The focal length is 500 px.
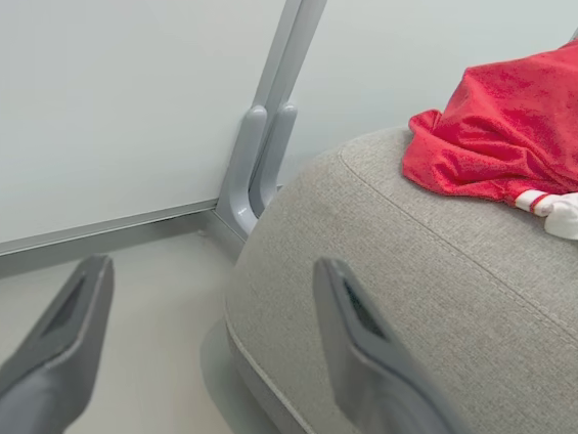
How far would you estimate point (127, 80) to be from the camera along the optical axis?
547 mm

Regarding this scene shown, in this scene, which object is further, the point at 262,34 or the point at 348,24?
the point at 348,24

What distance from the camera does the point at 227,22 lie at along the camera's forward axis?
60.4 centimetres

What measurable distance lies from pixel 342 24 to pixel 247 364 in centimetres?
50.6

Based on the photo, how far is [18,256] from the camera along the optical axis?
2.069 ft

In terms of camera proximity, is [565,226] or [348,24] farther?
[348,24]

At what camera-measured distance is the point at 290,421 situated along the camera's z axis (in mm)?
480

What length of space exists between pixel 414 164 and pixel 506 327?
14.1 centimetres

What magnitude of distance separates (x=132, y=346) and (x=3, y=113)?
12.20 inches

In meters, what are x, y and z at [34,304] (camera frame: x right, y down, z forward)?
(-0.316, 0.109, 0.577)

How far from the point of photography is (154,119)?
610mm

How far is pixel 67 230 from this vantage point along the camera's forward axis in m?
0.618

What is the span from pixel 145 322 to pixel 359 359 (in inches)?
23.25

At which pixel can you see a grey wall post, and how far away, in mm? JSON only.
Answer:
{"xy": [274, 98], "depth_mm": 746}

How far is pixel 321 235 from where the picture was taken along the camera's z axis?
429 millimetres

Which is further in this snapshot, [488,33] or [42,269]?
[488,33]

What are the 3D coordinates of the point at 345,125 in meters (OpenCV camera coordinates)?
(0.098, -0.162, 0.924)

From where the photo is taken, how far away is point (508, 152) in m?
0.409
